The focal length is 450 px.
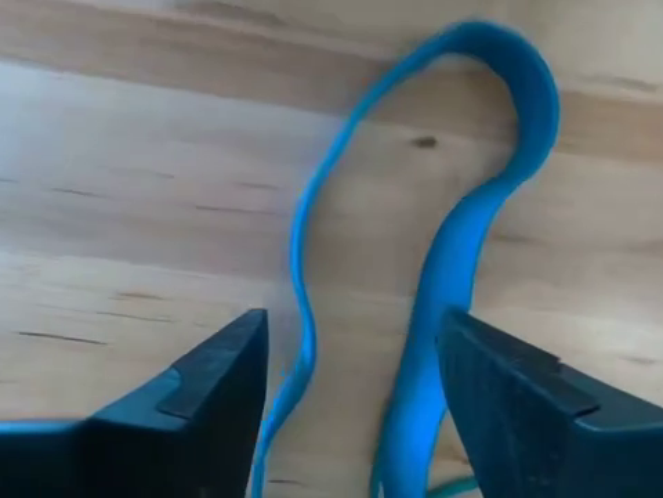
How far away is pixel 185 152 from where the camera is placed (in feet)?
0.352

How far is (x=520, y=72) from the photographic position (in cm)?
11.5

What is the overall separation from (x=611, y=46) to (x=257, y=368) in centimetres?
12.2

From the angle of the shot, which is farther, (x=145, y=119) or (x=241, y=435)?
(x=145, y=119)

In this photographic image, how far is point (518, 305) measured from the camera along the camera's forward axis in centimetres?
12.1

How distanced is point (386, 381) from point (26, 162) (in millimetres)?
103

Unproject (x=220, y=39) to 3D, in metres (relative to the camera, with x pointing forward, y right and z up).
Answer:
(0.107, -0.027, 0.050)

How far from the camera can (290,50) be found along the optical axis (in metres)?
0.109

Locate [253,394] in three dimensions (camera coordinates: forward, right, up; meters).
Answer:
(0.086, -0.015, -0.028)

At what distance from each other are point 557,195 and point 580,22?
0.149ft

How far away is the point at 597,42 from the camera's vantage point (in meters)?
0.120

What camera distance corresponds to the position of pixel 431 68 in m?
0.114

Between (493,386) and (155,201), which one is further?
(155,201)

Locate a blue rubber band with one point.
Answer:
[471, 237]

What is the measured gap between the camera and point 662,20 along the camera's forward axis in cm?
12.1

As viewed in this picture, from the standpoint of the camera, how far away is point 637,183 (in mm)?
124

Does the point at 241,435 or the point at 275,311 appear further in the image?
the point at 275,311

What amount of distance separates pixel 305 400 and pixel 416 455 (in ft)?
0.106
